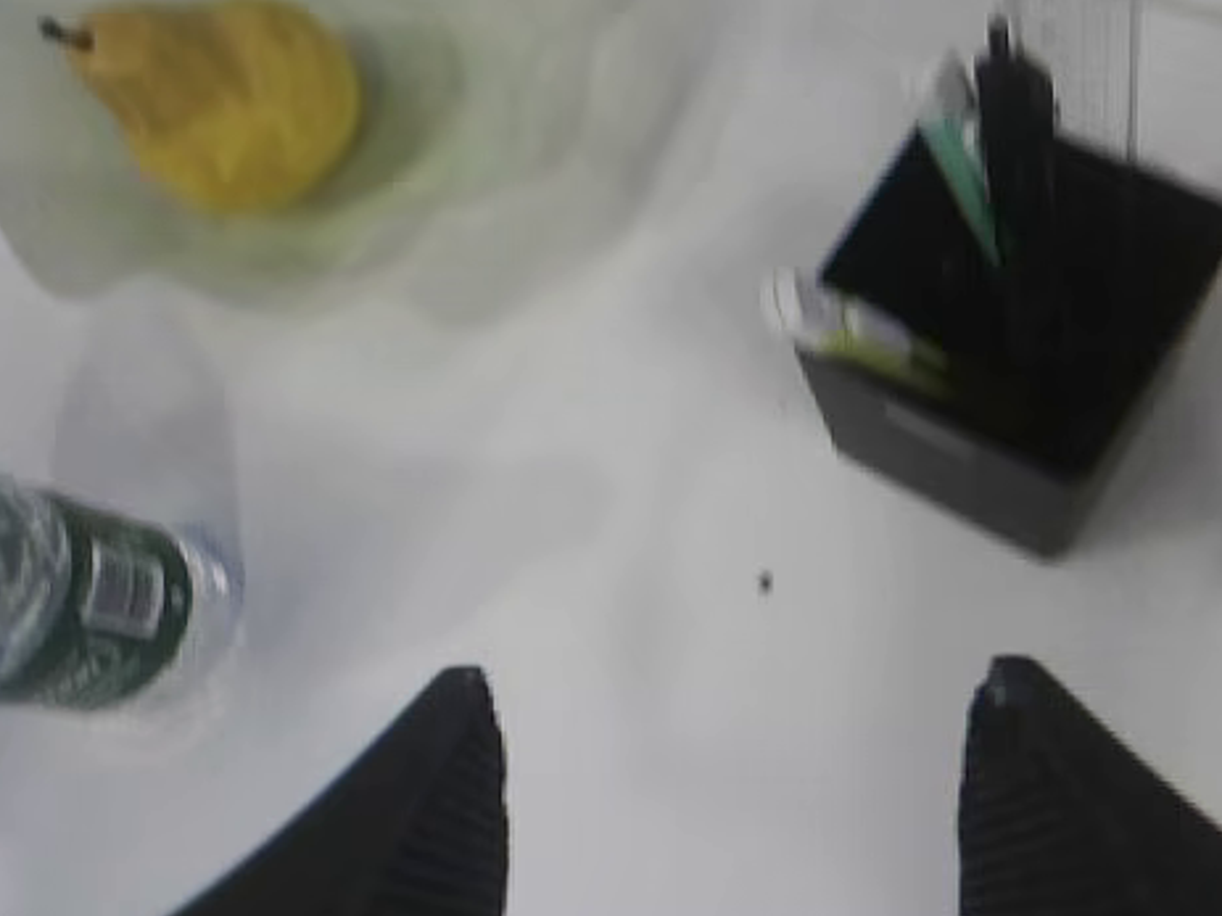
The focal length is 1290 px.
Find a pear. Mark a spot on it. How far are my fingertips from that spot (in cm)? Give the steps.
Where the fingertips would meet: pixel (724, 699), depth: about 12.1 cm
Pear: pixel (220, 96), depth: about 39.6 cm
Ahead = object depth - fingertip depth = 39.6 - 12.1 = 27.5 cm
Right of the fingertips: about -15.5 cm
Down from the fingertips: about -12.6 cm
Total distance = sqrt(ahead^2 + right^2 + down^2) = sqrt(27.5^2 + (-15.5)^2 + (-12.6)^2) = 34.0 cm
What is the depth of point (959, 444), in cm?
28.5
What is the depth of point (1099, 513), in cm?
36.3
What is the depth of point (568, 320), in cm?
41.6
